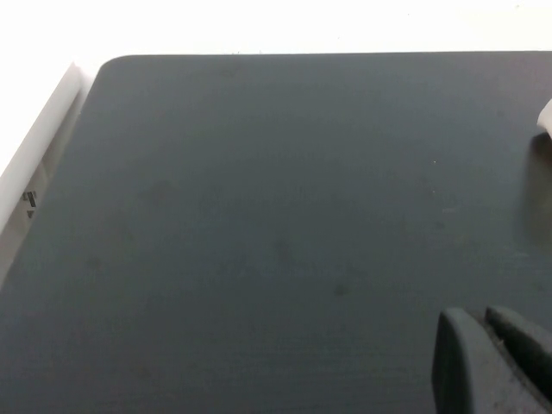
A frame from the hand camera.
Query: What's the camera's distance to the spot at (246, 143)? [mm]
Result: 440 millimeters.
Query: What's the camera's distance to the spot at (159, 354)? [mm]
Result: 284 millimeters.
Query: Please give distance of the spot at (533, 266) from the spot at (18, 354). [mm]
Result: 309 millimeters.
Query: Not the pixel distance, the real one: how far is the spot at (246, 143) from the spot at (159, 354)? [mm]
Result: 211 millimeters.
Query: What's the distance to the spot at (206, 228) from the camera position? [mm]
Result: 359 millimeters.
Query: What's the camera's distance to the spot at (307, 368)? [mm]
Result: 277 millimeters.
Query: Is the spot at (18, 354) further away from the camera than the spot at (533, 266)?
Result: No.
